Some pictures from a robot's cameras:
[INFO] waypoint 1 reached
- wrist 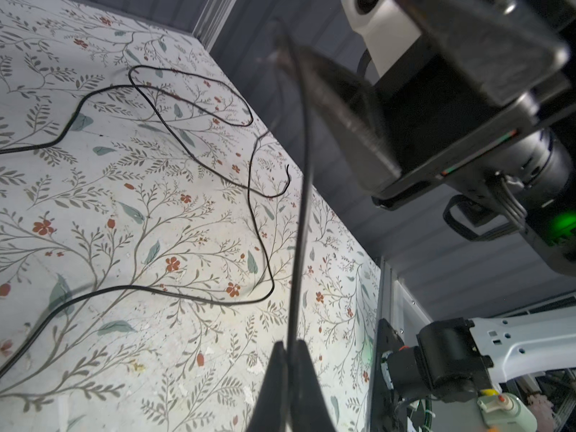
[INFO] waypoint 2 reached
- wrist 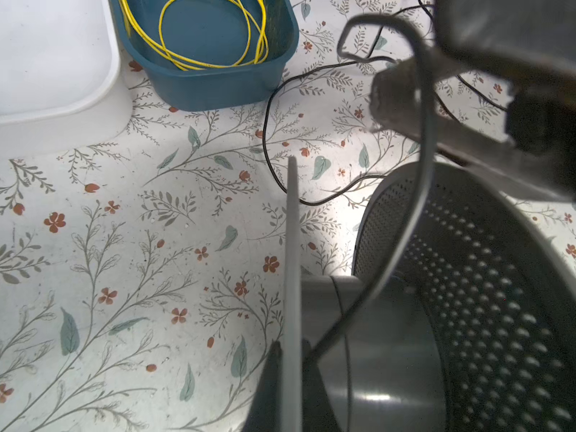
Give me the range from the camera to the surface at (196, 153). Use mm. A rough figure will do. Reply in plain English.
Estimated at 261 millimeters.
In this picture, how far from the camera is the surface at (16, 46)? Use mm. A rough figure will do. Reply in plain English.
Depth: 249 millimeters.
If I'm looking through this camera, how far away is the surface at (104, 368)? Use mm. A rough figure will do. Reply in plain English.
It's about 198 millimeters away.
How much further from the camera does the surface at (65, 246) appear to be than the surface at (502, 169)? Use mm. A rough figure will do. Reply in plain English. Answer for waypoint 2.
125 millimeters, approximately.
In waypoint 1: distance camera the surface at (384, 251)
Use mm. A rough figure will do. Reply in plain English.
It's about 669 millimeters away.
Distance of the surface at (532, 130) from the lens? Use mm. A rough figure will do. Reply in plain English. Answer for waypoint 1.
Depth: 96 millimeters.
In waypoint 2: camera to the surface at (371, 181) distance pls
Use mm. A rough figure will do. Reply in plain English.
The camera is 297 millimeters from the surface at (371, 181).
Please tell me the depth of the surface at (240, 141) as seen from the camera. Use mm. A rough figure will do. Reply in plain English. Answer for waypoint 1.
About 481 millimeters from the camera.
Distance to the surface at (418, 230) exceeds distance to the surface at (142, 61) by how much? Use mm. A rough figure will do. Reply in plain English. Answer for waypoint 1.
The surface at (418, 230) sits 215 millimeters further back.
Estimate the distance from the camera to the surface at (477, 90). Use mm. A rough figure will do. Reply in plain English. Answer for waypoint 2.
Close to 378 millimeters.
